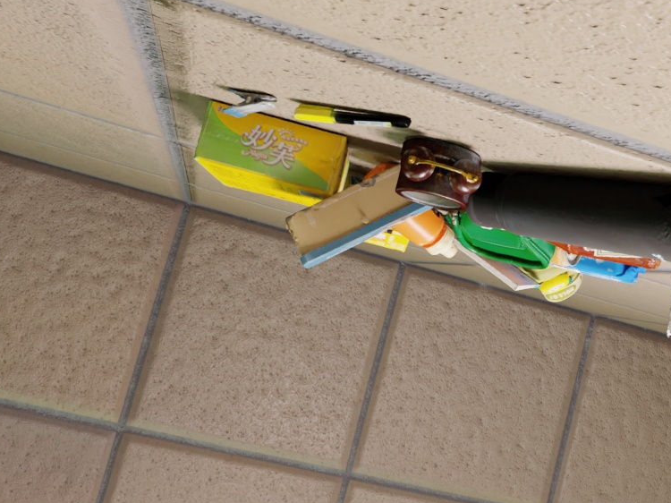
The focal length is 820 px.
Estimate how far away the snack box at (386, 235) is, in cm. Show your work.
Edges: (383, 163), (403, 252)
Real size: about 12.2 cm
Size in pixels = sqrt((403 - 383)^2 + (252 - 163)^2) = 91 px
Depth = focal length * real size / size in pixels = 820 * 12.2 / 91 = 109.9 cm
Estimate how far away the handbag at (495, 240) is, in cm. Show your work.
Edges: (447, 220), (551, 258)
Real size: about 14.1 cm
Size in pixels = sqrt((551 - 447)^2 + (258 - 220)^2) = 111 px
Depth = focal length * real size / size in pixels = 820 * 14.1 / 111 = 104.2 cm
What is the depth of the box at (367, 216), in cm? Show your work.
Edges: (303, 266), (430, 206)
Real size: about 15.4 cm
Size in pixels = sqrt((430 - 303)^2 + (266 - 206)^2) = 140 px
Depth = focal length * real size / size in pixels = 820 * 15.4 / 140 = 90.2 cm
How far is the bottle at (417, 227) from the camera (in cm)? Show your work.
Edges: (373, 168), (452, 258)
Real size: about 14.7 cm
Size in pixels = sqrt((452 - 373)^2 + (258 - 168)^2) = 120 px
Depth = focal length * real size / size in pixels = 820 * 14.7 / 120 = 100.5 cm
